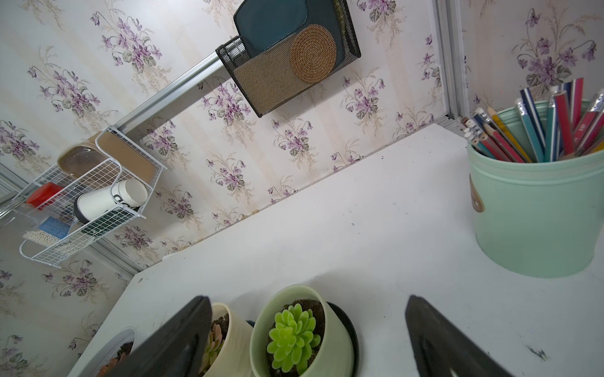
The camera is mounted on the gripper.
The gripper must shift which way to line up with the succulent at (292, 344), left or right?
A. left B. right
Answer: A
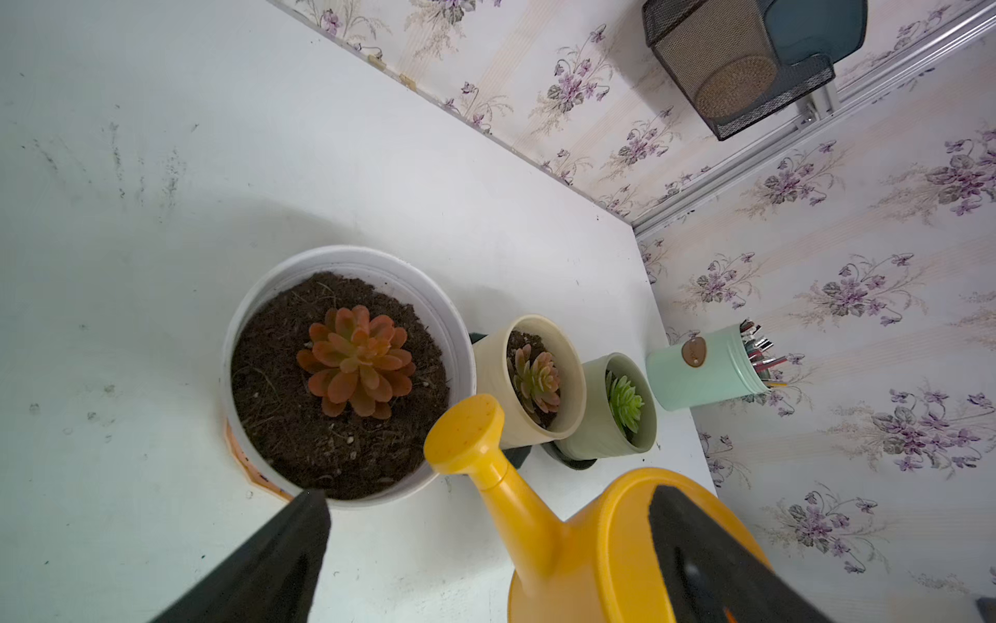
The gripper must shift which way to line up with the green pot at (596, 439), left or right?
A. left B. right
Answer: B
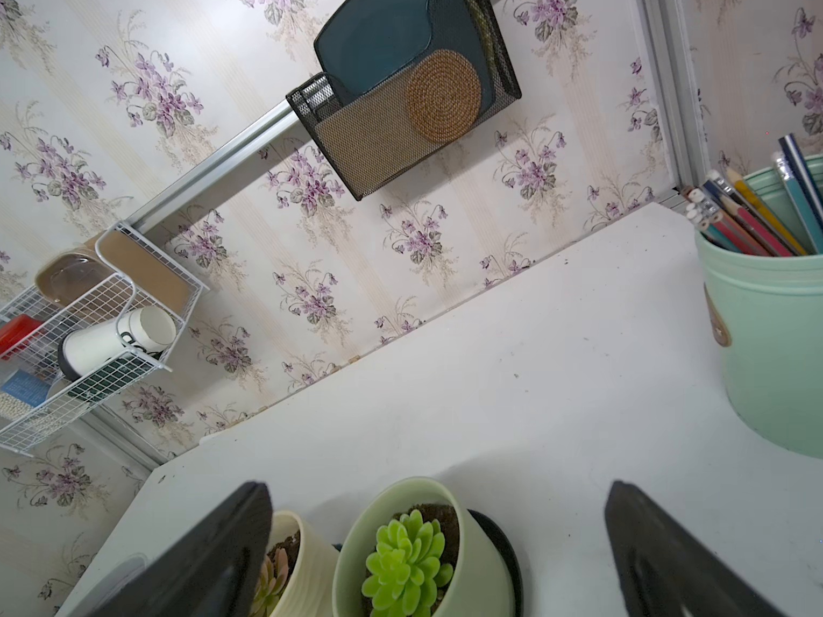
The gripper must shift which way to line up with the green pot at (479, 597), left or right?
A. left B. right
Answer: B
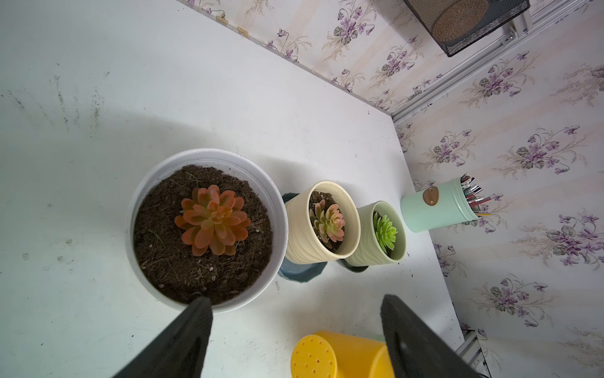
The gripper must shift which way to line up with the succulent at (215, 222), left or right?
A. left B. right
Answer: A
